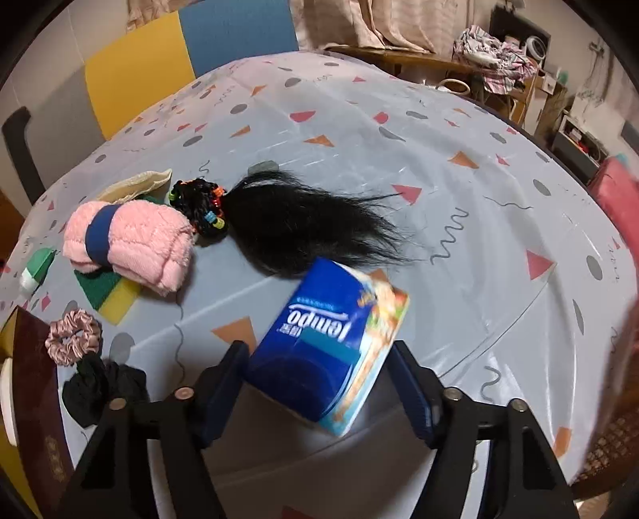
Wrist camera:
Query: If I drew a straight line from pixel (x=296, y=438) to the black hairpiece at (x=304, y=224), how long would it be?
A. 70.9 cm B. 11.4 cm C. 38.5 cm D. 20.9 cm
Result: B.
Query: Check which of the blue Tempo tissue pack at (x=332, y=339) and the yellow-green sponge at (x=110, y=298) is farther from the camera.
A. the blue Tempo tissue pack B. the yellow-green sponge
Result: B.
Query: What is the depth value of pixel (x=296, y=438)?
A. 24.7 cm B. 15.8 cm C. 10.1 cm
Result: C.
